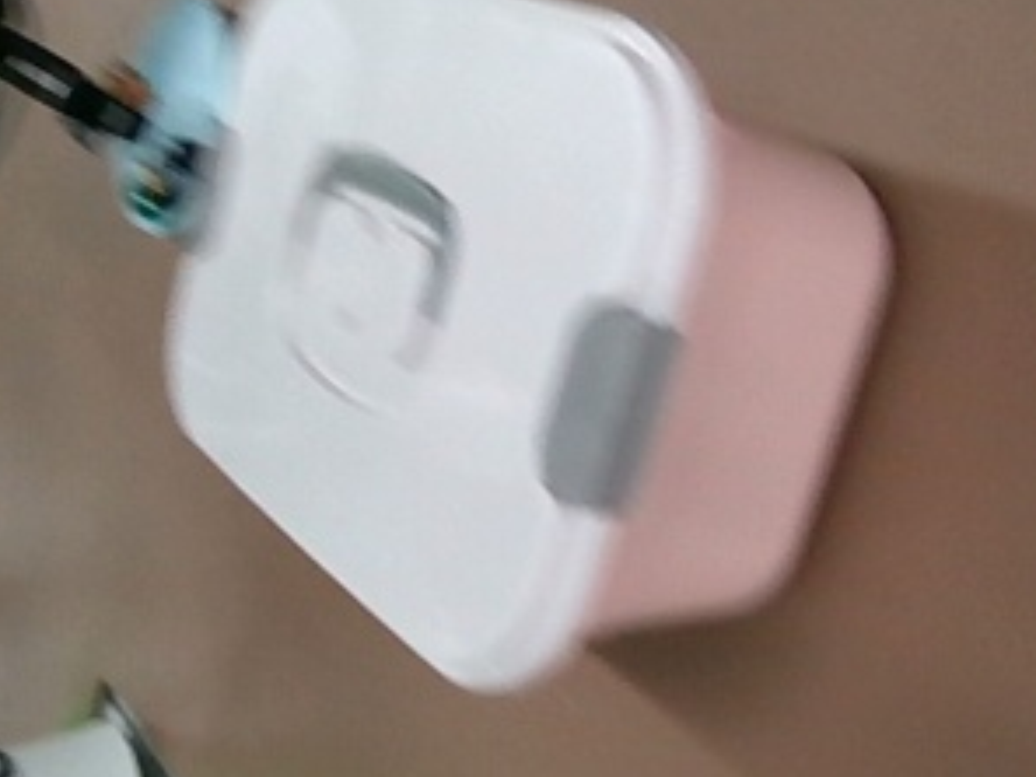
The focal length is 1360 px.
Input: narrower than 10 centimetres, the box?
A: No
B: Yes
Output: A
